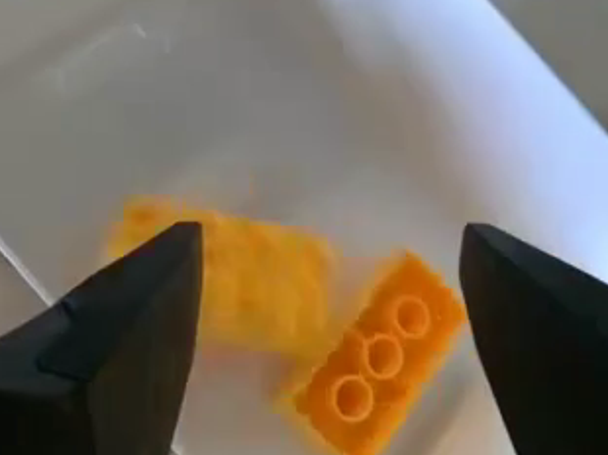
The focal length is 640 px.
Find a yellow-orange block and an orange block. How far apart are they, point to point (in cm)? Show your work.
Yellow-orange block: pixel (265, 259), depth ≈ 18.9 cm
Orange block: pixel (352, 397), depth ≈ 18.7 cm
Difference in the image plane ≈ 4.8 cm
Depth difference = 18.9 - 18.7 = 0.2 cm
Distance = √(difference in the image plane² + depth difference²) = √(4.8² + 0.2²) = 4.8 cm
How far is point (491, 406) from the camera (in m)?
0.221
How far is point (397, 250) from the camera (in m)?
0.228
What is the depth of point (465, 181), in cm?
22.5
